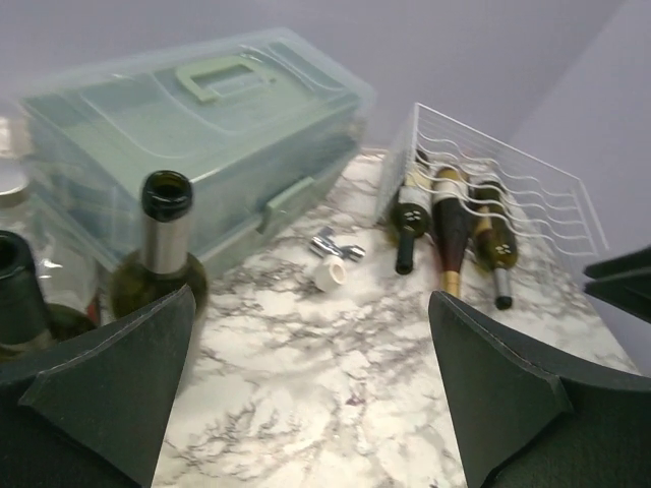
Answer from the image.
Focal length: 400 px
- With zero at the image's left edge, would a horizontal ruler reading at the green wine bottle near [33, 324] exceed one at the white cap near [329, 279]?
- no
- If the green wine bottle near [33, 324] is going to bump into the white cap near [329, 279] by moving sideways, it has to move which way in the picture, left or right?
- right
